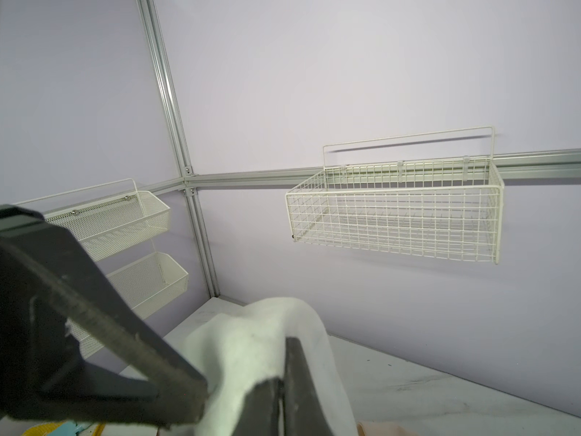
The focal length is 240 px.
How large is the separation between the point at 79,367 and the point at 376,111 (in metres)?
0.470

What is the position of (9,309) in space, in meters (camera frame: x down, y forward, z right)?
(0.027, 0.073, -0.089)

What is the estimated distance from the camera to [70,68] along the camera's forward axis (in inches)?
20.35

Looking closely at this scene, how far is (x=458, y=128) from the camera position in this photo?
1.254ft

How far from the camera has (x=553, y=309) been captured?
404 millimetres

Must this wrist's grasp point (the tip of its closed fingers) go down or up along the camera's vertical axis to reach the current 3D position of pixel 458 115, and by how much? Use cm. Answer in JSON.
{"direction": "up", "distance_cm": 19.2}

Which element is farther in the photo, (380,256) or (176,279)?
(176,279)

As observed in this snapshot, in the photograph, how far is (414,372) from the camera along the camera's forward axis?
20.28 inches

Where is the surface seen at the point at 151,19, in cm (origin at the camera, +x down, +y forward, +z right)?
(-50.6, 63.6, -38.1)

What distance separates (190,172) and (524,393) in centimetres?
90.2

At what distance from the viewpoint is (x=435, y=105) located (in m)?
0.387

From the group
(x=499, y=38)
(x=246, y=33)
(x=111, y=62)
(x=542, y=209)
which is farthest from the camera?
(x=111, y=62)

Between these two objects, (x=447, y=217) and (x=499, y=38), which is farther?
(x=447, y=217)

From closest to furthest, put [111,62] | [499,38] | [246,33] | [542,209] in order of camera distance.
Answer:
[499,38] → [542,209] → [246,33] → [111,62]

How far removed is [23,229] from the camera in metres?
0.079

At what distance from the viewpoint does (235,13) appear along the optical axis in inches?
20.29

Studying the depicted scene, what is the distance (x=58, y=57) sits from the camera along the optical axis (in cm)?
49.8

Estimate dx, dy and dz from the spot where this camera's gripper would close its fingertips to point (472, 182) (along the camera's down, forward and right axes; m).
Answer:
(-0.098, 0.282, 0.275)

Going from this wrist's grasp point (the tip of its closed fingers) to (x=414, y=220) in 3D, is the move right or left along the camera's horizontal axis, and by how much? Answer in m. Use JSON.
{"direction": "right", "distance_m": 0.229}

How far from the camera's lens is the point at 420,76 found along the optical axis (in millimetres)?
384

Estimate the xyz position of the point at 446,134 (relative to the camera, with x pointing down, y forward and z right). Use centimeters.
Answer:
(-12.1, 39.2, 24.2)

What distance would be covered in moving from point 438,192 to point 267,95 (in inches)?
15.20

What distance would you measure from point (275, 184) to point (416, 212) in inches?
11.86

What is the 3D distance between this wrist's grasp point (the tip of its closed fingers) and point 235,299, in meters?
0.806

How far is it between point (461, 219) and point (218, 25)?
625 millimetres

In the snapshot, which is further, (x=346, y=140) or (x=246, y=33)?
(x=246, y=33)

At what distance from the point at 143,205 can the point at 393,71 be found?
632 mm
